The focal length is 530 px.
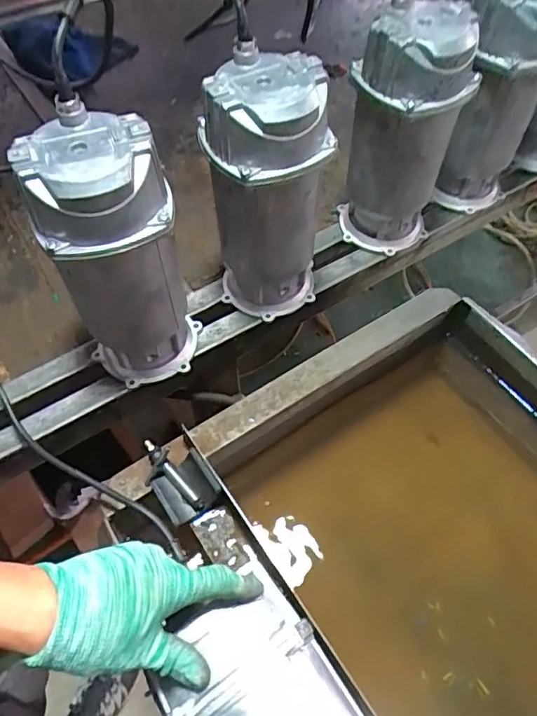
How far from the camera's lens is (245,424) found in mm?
644

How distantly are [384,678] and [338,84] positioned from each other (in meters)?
1.02

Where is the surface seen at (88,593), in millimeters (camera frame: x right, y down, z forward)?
(-119, 156, 350)

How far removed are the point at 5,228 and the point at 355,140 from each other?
0.57 m

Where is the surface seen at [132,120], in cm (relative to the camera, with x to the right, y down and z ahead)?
(-12.2, -21.2, 47.3)

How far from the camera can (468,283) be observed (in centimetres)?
185.9

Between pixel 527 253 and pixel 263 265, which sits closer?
pixel 263 265

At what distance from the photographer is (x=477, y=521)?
76.6cm

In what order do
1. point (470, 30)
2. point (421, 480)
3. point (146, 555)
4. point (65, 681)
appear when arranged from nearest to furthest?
1. point (146, 555)
2. point (470, 30)
3. point (421, 480)
4. point (65, 681)

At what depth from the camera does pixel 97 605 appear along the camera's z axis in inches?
13.66

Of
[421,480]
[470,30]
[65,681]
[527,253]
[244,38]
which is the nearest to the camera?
[244,38]

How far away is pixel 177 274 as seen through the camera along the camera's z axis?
572mm

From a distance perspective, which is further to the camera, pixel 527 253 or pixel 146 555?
pixel 527 253

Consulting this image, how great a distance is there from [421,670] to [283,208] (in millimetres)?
590

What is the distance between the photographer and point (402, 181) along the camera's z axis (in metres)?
0.69

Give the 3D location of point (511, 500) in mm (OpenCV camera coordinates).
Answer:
(354, 208, 770)

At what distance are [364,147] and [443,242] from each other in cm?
25.0

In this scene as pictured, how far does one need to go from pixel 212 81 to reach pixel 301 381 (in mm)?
353

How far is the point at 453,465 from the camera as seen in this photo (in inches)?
31.51

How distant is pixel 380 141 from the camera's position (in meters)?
0.66

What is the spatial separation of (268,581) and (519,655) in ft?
1.43

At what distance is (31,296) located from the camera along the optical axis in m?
0.78

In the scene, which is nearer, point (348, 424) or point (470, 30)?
point (470, 30)
